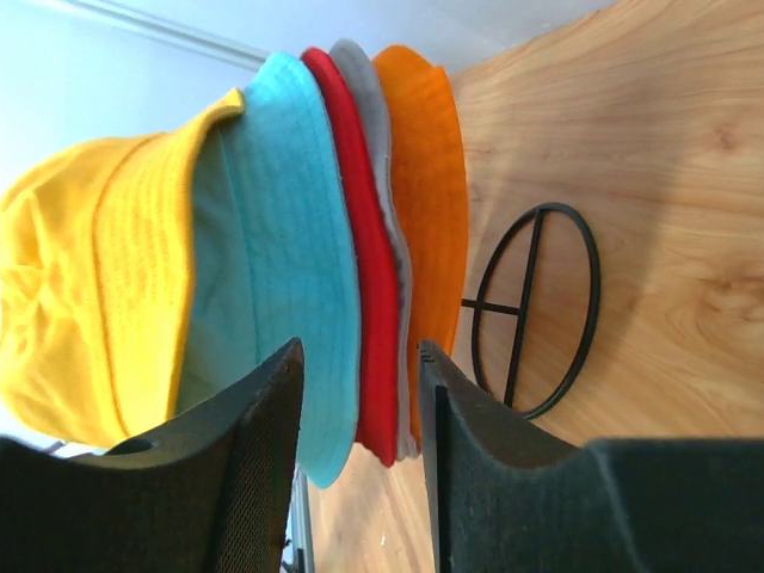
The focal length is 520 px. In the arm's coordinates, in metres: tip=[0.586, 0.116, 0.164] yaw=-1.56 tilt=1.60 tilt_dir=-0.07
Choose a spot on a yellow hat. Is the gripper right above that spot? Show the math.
Yellow hat: pixel (94, 251)
Going straight down, the gripper lands at: (729, 439)
Error right in the picture ≈ -0.061 m
Error up in the picture ≈ 0.067 m
Picture right, in the arm's axes = (cos(yaw), sin(yaw)) = (cos(-1.56), sin(-1.56)) = (0.011, -1.000)
Picture up, in the arm's axes = (-sin(yaw), cos(yaw)) = (1.000, 0.011)
Move = error right × picture right + error up × picture up = -0.061 × (0.011, -1.000) + 0.067 × (1.000, 0.011) = (0.066, 0.062) m
New position = tip + move = (0.586, 0.116) + (0.066, 0.062) = (0.652, 0.178) m
Length of the move = √(0.066² + 0.062²) = 0.091 m
Lined up (within 0.02 m)? 0.091 ≥ 0.02, so no
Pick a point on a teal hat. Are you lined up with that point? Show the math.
Teal hat: pixel (277, 285)
Going straight down, the gripper lands at: (729, 439)
Error right in the picture ≈ -0.049 m
Error up in the picture ≈ 0.064 m
Picture right, in the arm's axes = (cos(yaw), sin(yaw)) = (cos(-1.56), sin(-1.56)) = (0.011, -1.000)
Picture up, in the arm's axes = (-sin(yaw), cos(yaw)) = (1.000, 0.011)
Move = error right × picture right + error up × picture up = -0.049 × (0.011, -1.000) + 0.064 × (1.000, 0.011) = (0.063, 0.050) m
New position = tip + move = (0.586, 0.116) + (0.063, 0.050) = (0.649, 0.166) m
Length of the move = √(0.063² + 0.050²) = 0.080 m
Lined up (within 0.02 m)? 0.080 ≥ 0.02, so no
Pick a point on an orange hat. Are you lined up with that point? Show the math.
Orange hat: pixel (427, 155)
Going straight down, the gripper lands at: (729, 439)
Error right in the picture ≈ 0.010 m, ignoring height (the point only appears left of the landing spot because of the viewpoint)
Error up in the picture ≈ 0.105 m
Picture right, in the arm's axes = (cos(yaw), sin(yaw)) = (cos(-1.56), sin(-1.56)) = (0.011, -1.000)
Picture up, in the arm's axes = (-sin(yaw), cos(yaw)) = (1.000, 0.011)
Move = error right × picture right + error up × picture up = 0.010 × (0.011, -1.000) + 0.105 × (1.000, 0.011) = (0.105, -0.009) m
New position = tip + move = (0.586, 0.116) + (0.105, -0.009) = (0.691, 0.107) m
Length of the move = √(0.105² + (-0.009)²) = 0.105 m
Lined up (within 0.02 m)? 0.105 ≥ 0.02, so no
